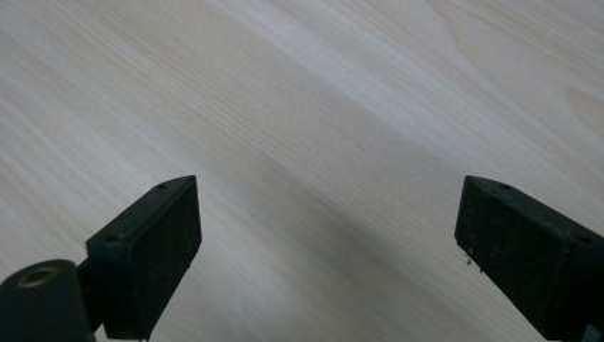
Input: Determine whether pixel (50, 232) is positioned farther from the camera than pixel (510, 218).
A) No B) Yes
Output: B
Input: Depth ordering question: pixel (138, 321) in front of pixel (432, 96) relative to the camera?
A) Yes B) No
Output: A
Input: Find the distance between pixel (413, 312) and the camera.
A) 14.6cm B) 31.8cm
Output: A
Input: Please tell me the depth of pixel (251, 322) as seen from the camera.
A) 14.9cm B) 7.5cm
Output: A
Input: Distance of pixel (187, 304) from camera < 20cm?
A) Yes B) No
Output: A
